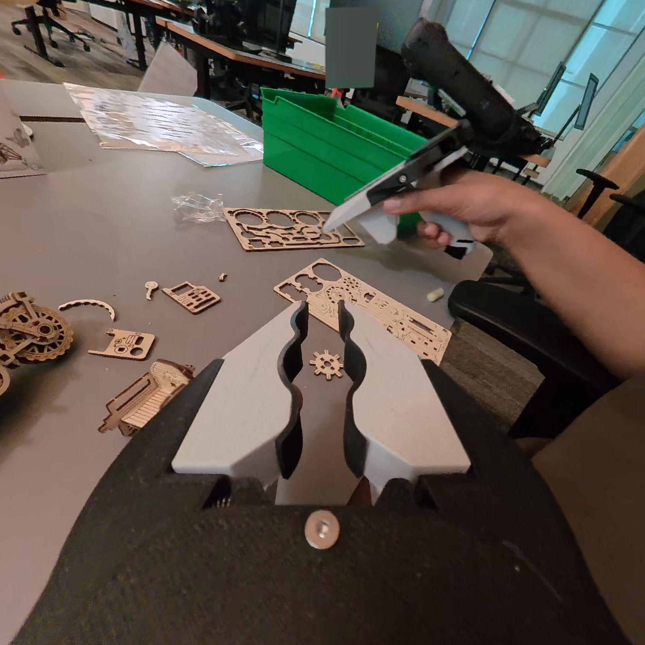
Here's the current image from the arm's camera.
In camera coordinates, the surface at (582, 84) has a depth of 4.360 metres.
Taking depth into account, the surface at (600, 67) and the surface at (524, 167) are 4.047 metres apart.
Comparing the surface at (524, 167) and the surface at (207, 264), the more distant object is the surface at (524, 167).
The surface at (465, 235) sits 0.308 metres from the camera.
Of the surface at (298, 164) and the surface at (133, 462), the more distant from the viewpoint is the surface at (298, 164).
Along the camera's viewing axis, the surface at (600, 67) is 4.177 metres out.
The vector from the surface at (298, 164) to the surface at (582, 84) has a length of 6.408 metres.
